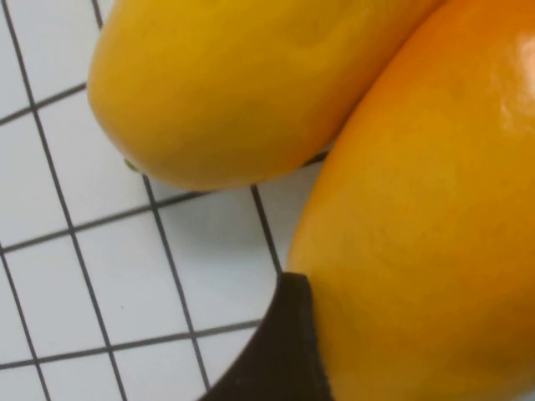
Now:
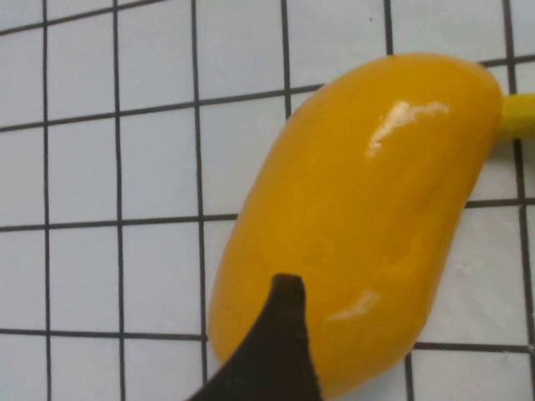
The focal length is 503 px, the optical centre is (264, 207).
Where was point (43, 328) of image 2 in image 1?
out of view
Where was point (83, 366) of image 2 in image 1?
[39, 275]
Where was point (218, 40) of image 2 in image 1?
out of view
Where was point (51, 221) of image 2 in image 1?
out of view
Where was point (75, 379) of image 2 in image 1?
[36, 291]
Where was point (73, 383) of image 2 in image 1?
[35, 297]
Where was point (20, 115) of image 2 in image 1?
out of view
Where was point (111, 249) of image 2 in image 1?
[28, 140]
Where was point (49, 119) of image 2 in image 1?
out of view
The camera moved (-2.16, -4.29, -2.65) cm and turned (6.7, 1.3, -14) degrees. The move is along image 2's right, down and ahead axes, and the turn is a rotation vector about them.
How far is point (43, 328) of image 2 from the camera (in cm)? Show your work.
Same point in image 1: out of view, so can't triangulate
Depth ≈ 23.4 cm
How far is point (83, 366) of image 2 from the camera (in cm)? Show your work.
Same point in image 1: (39, 275)
Lens distortion: small
Corrected for the turn = (39, 275) rotated by (-6.7, -1.3, 14) degrees = (4, 276)
Disparity in y = 276 - 366 = -90 px
Pixels from centre = 276 - 207 = 69 px
Depth = (focal length × move down - pixels from centre × move ahead) / disparity = (503 × (-4.29) - 69 × (-2.65)) / (-90) = (-2157.87 - (-182.85)) / (-90) = -1975.02 / (-90) = 21.9 cm
